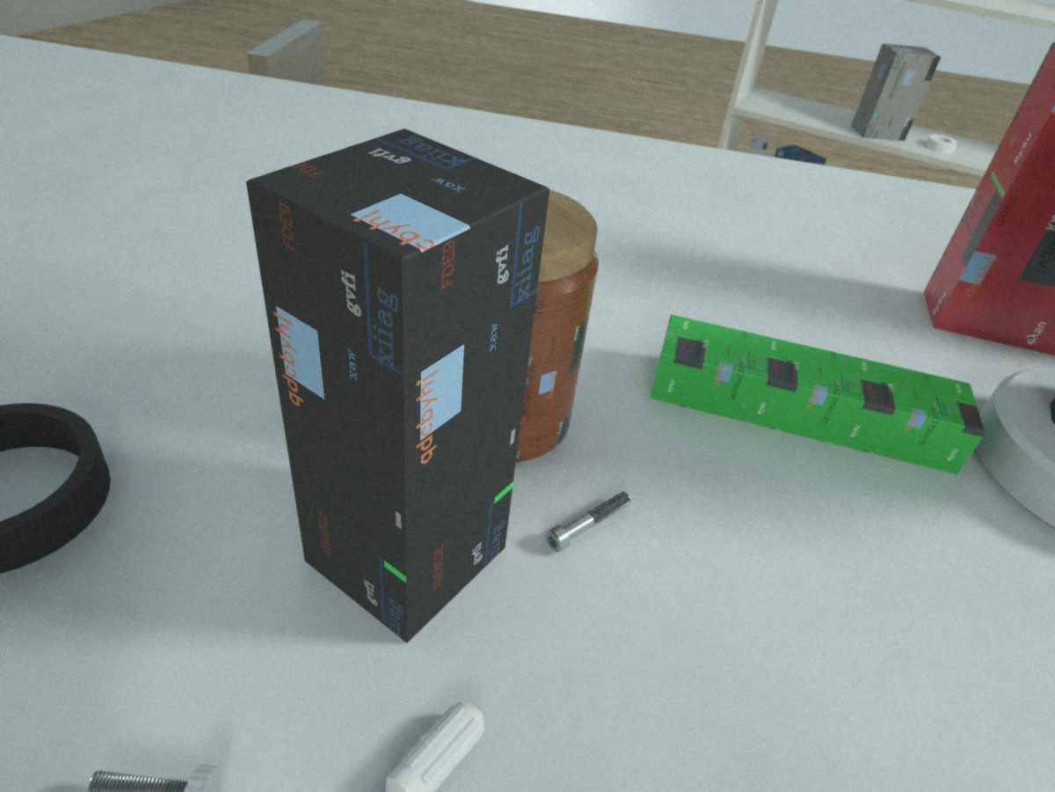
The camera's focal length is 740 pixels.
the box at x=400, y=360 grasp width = 9.6 cm
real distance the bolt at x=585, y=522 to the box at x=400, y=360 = 18.1 cm
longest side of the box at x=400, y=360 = 20.0 cm
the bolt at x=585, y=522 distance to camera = 37.3 cm
